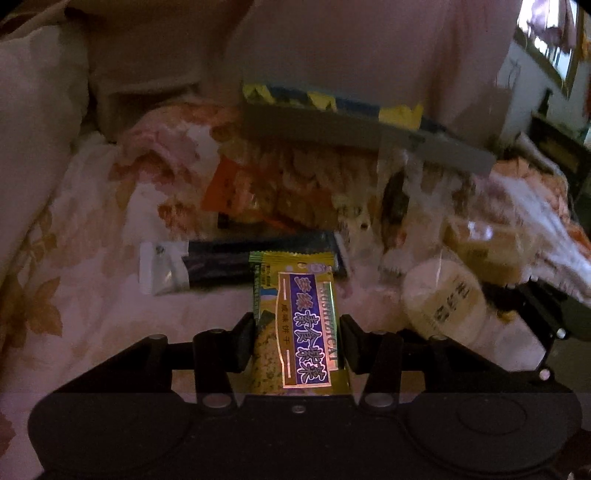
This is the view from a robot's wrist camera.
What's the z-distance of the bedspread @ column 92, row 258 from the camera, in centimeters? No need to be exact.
18cm.
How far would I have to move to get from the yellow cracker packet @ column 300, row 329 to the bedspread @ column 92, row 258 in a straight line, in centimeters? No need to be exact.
18cm.
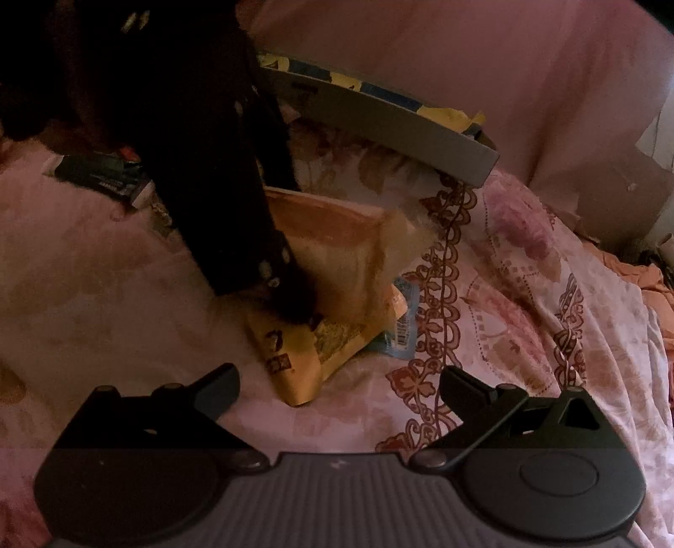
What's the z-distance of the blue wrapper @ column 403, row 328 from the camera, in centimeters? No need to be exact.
20cm.
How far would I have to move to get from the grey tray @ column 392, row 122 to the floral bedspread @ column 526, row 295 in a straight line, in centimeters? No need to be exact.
19cm.
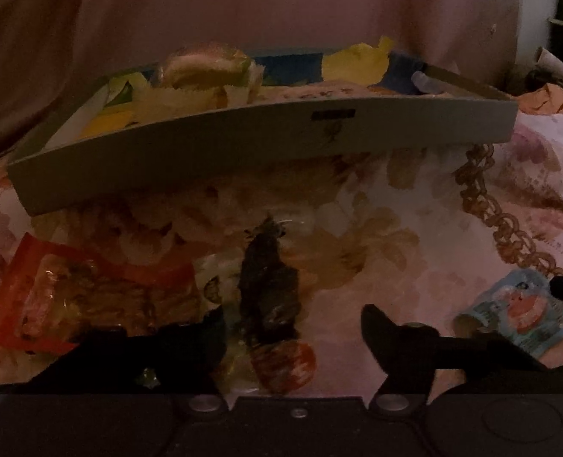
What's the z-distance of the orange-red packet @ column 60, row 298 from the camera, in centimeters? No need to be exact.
14cm.
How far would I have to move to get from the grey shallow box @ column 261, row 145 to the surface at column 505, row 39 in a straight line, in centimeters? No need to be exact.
85cm.
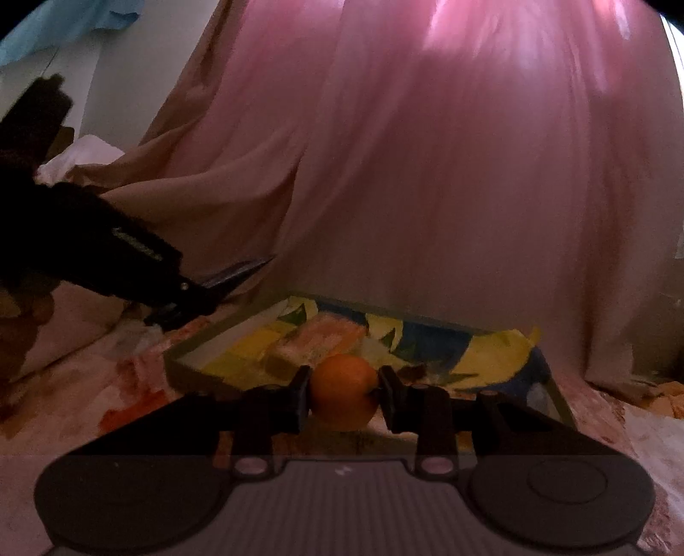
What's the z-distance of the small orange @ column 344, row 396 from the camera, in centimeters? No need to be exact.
12cm.
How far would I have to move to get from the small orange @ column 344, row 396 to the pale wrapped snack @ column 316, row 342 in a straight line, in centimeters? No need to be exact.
13cm.
